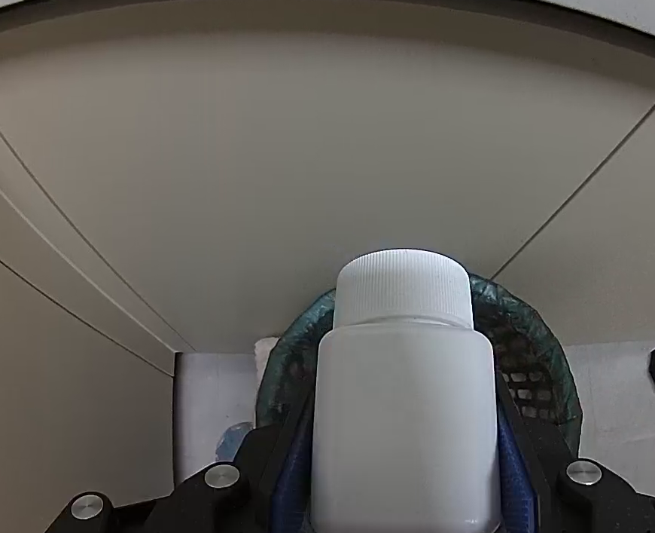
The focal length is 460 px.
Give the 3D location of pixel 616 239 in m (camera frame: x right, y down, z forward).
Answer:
(0.261, -0.027, 0.363)

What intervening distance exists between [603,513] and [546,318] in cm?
60.8

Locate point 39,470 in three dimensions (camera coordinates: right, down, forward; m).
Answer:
(-0.265, 0.175, 0.326)

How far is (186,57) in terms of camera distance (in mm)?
195

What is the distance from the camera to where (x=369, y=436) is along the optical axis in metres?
0.088

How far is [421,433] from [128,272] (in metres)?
0.416

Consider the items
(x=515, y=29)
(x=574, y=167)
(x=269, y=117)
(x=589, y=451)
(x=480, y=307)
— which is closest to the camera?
(x=515, y=29)

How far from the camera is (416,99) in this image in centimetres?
22.4

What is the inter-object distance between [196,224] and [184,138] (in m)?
0.106

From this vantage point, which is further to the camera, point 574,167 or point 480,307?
point 480,307

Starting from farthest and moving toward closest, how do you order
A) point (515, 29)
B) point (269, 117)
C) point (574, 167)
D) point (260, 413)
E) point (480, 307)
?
point (480, 307) → point (260, 413) → point (574, 167) → point (269, 117) → point (515, 29)

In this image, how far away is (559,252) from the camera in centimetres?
39.4

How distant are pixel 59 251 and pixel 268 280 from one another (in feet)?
0.696

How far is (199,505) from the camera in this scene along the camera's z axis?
2.70 inches

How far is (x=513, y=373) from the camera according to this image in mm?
428

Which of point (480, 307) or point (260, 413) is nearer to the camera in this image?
point (260, 413)

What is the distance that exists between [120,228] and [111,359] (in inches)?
9.44

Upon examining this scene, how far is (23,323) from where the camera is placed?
1.082 ft

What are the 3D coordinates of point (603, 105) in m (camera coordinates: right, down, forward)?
(0.149, -0.091, 0.213)

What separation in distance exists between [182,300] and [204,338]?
18.1 centimetres

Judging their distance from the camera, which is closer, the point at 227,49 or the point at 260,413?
the point at 227,49

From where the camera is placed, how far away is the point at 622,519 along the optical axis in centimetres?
5.3

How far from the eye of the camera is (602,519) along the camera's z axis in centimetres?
5.4
